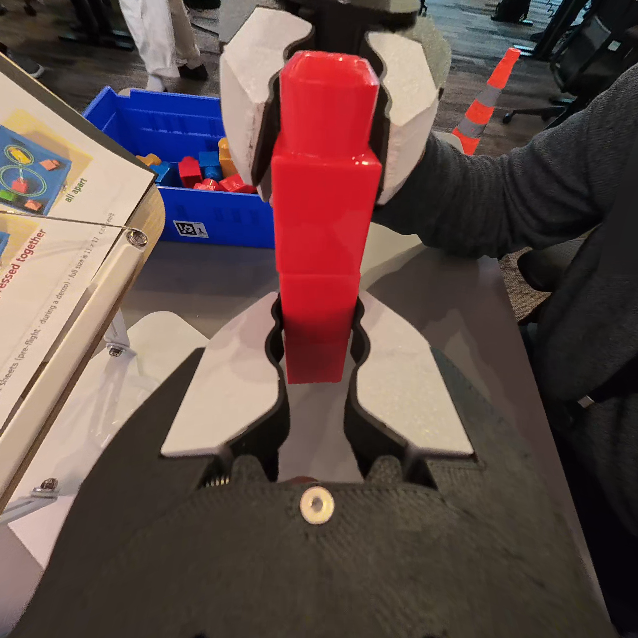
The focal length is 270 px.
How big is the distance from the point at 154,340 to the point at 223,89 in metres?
0.306

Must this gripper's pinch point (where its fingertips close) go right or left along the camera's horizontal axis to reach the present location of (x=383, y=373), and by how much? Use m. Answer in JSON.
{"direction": "right", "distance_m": 0.020}

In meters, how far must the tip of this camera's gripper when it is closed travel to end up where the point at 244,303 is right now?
0.242

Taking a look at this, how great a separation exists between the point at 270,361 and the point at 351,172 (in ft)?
0.199

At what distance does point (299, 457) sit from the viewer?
0.283 m

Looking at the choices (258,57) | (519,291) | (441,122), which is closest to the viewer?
(258,57)

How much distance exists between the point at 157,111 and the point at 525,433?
683 millimetres

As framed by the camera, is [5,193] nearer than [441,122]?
Yes

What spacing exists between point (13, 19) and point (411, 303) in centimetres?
410.9

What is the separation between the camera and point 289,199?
0.079 m

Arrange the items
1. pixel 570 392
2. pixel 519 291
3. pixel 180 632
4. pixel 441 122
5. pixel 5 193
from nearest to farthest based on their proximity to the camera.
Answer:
pixel 180 632 → pixel 5 193 → pixel 570 392 → pixel 519 291 → pixel 441 122

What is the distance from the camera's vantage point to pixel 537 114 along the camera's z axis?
2.194 metres

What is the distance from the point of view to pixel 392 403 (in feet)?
0.239

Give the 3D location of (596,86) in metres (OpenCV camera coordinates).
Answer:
(1.819, -1.521, 1.752)

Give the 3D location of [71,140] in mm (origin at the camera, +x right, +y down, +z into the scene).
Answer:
(-161, -116, 174)

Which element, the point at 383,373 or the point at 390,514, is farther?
the point at 383,373

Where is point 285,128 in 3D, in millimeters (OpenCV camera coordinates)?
(-9, -51, 72)

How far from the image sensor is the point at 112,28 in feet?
7.235

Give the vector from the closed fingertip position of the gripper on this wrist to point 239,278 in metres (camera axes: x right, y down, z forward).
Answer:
(-0.113, -0.047, 0.238)

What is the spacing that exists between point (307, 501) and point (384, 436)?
24 millimetres

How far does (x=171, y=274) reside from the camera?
1.224 ft

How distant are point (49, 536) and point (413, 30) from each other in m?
0.438

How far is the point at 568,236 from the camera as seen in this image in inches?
13.65

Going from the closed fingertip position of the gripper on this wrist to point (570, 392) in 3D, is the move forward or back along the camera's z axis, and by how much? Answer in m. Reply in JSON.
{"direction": "forward", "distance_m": 0.173}

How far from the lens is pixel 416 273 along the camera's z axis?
41.6 centimetres

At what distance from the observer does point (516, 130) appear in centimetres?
219.3

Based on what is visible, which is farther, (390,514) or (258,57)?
(258,57)
